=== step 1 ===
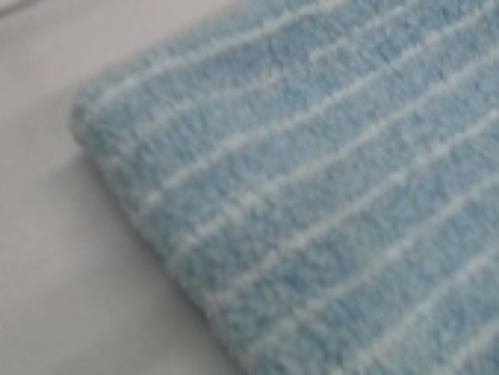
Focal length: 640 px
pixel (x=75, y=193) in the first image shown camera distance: 17.2 centimetres.
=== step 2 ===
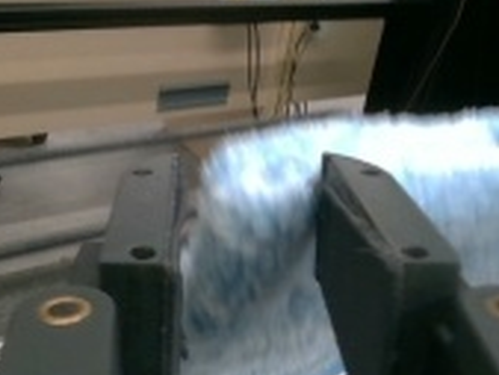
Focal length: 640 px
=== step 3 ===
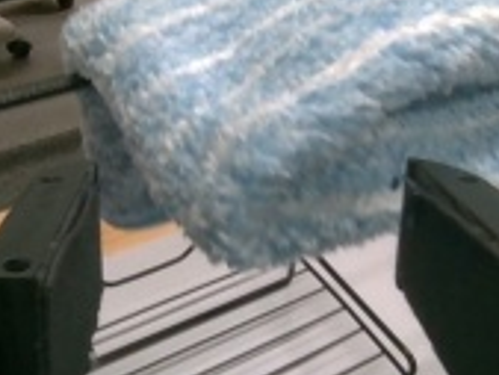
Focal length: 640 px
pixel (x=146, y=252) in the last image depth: 46.0 centimetres.
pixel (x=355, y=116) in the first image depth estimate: 18.2 centimetres.
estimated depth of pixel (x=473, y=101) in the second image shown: 172.5 centimetres.
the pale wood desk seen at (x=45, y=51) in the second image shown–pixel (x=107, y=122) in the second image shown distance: 25.2 centimetres.
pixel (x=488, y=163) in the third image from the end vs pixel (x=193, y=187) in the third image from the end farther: Pixel (x=488, y=163) in the third image from the end.
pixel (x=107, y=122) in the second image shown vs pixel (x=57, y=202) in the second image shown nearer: Pixel (x=107, y=122) in the second image shown.
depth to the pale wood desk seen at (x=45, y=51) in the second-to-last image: 138.5 centimetres.
